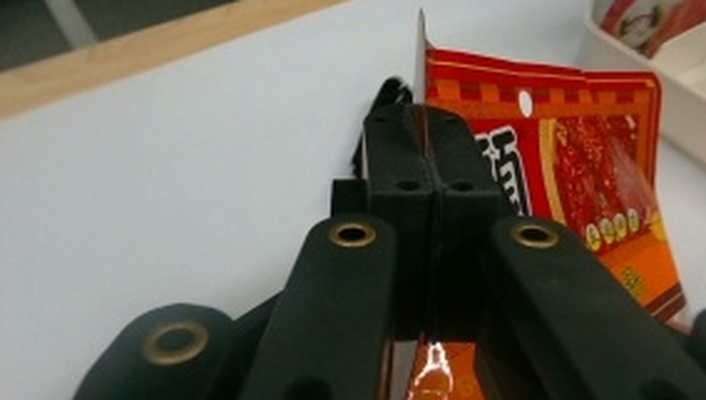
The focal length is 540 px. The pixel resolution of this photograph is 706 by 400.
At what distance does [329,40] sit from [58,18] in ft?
4.48

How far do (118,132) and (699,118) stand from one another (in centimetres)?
38.9

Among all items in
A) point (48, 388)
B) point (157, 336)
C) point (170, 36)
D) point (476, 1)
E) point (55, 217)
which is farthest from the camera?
point (476, 1)

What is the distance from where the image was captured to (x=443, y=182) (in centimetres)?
8.7

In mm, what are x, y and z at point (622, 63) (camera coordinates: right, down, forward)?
(197, -100, 379)

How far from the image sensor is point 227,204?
0.32 metres

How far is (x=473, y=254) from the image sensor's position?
0.09 meters

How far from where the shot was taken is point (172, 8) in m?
1.61

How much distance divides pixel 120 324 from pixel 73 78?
0.728ft

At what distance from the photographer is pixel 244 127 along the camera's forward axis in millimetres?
365

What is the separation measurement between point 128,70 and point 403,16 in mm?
233

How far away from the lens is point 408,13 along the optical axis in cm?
47.4

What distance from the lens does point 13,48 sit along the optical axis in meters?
1.44

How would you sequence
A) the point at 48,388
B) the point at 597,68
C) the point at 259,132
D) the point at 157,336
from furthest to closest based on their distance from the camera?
the point at 597,68
the point at 259,132
the point at 48,388
the point at 157,336

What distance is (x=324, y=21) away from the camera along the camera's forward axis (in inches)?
17.90

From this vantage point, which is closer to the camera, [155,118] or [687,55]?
[155,118]

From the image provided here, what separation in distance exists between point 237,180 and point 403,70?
0.17 meters

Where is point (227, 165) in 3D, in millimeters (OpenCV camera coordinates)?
(-79, -22, 343)

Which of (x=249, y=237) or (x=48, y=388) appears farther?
(x=249, y=237)

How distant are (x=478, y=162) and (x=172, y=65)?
0.36 metres

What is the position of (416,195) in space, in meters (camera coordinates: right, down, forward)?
(0.010, -0.001, 0.085)

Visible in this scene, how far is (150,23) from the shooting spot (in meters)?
1.55

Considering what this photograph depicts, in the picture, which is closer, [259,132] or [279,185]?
[279,185]
